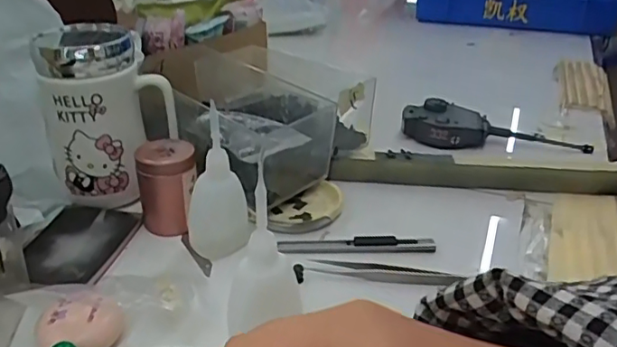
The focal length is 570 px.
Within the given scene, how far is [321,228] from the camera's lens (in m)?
0.454

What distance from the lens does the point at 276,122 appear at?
52.5 cm

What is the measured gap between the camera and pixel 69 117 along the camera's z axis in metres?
0.433

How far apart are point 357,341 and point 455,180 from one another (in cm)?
38.1

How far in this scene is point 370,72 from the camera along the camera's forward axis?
4.024 feet

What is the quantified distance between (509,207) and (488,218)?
0.020m

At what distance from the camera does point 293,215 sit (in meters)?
0.475

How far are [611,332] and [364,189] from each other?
1.164ft

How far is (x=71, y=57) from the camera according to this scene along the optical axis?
1.391ft

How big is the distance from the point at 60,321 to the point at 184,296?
0.074 m

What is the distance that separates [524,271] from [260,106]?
27.2 centimetres

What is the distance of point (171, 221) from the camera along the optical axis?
44.7 centimetres

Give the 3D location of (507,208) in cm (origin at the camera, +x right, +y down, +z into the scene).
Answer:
(17.4, 3.1, 50.6)

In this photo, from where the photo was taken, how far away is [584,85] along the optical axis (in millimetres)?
769

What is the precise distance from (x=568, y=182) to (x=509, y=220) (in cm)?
7.2

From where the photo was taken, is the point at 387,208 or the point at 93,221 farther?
the point at 387,208

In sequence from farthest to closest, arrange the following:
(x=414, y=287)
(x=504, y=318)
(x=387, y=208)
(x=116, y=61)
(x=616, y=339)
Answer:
(x=387, y=208) → (x=116, y=61) → (x=414, y=287) → (x=504, y=318) → (x=616, y=339)

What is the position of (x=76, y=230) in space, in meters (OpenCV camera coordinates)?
(-0.180, 0.045, 0.441)

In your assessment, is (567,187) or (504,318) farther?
(567,187)

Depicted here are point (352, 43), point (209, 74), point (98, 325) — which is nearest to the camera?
point (98, 325)

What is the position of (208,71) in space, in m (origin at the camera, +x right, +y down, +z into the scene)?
(-0.102, -0.103, 0.580)

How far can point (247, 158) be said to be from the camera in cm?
47.0

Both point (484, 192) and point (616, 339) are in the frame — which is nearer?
point (616, 339)
